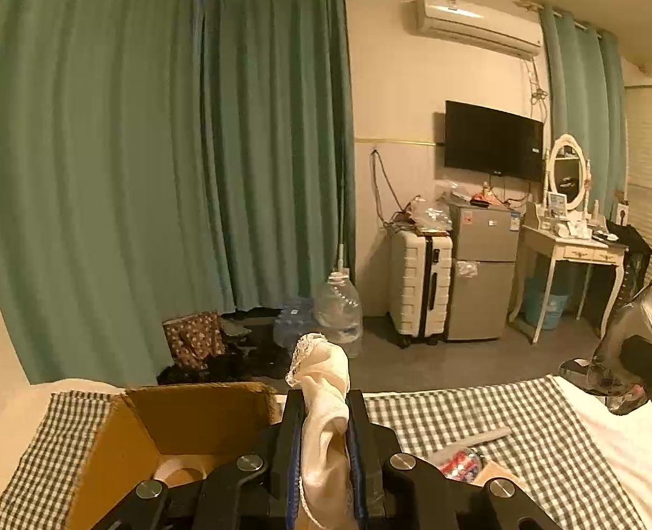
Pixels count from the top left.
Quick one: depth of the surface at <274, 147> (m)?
About 1.96 meters from the camera.
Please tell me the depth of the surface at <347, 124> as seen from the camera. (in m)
1.86 meters.
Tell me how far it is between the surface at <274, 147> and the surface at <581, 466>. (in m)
Close to 2.07 meters.
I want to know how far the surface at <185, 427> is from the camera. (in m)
The depth is 0.40 meters.
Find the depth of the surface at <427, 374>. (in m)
Around 1.57 meters.
